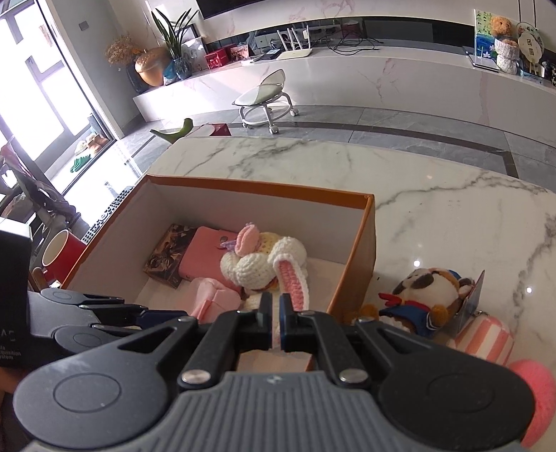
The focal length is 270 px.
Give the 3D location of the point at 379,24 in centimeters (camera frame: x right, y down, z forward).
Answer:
(56.6, -114.0, 111.1)

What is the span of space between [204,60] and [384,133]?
1420 mm

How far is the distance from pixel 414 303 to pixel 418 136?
1125 millimetres

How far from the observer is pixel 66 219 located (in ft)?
4.751

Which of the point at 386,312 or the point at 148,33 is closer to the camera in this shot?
the point at 386,312

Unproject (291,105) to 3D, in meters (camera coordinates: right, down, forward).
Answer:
(0.072, -0.668, 1.379)

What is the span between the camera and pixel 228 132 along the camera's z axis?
2.923ft

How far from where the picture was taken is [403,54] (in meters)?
1.035

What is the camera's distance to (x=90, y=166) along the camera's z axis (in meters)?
2.131

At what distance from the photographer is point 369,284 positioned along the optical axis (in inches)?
10.87

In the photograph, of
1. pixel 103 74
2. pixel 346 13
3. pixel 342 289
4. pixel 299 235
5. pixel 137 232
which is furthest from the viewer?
pixel 103 74

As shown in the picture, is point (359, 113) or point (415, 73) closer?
point (415, 73)

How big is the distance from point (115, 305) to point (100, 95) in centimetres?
264.3

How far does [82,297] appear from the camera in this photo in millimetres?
180

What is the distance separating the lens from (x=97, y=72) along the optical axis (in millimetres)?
1771

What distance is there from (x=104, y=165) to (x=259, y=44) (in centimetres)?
163.4

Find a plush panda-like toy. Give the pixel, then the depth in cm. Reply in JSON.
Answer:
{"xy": [423, 295], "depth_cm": 18.1}

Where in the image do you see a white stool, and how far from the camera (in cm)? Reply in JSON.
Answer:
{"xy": [266, 98], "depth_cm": 125.8}

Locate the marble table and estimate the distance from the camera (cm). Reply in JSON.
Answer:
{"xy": [441, 195], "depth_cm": 32.5}

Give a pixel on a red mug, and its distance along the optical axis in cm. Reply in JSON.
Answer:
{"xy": [62, 256], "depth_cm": 33.8}

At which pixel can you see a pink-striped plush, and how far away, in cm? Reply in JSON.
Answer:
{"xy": [484, 338], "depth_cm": 14.3}

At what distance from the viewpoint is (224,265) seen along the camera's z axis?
0.263 meters
